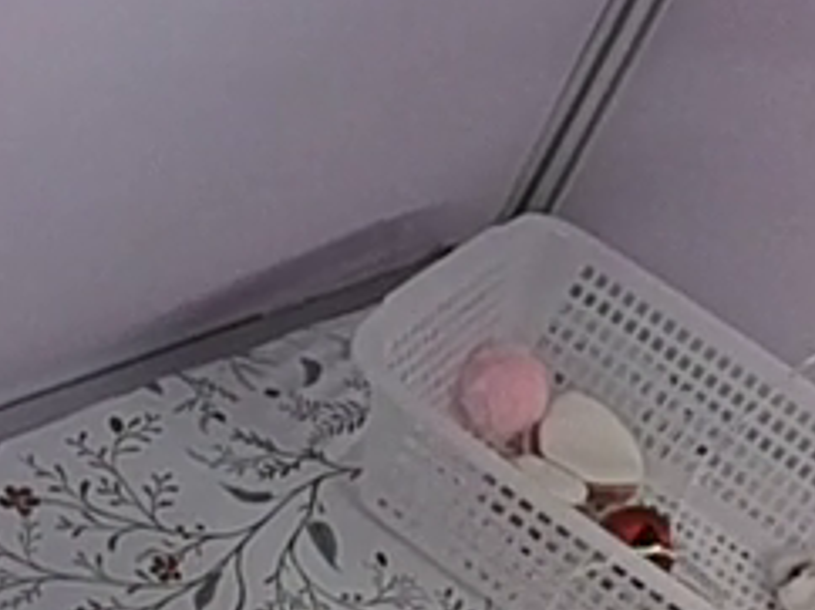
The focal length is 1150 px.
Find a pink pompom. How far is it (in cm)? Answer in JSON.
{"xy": [500, 392], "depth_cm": 67.2}
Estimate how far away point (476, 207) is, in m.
0.901
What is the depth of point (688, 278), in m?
0.895
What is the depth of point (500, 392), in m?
0.672
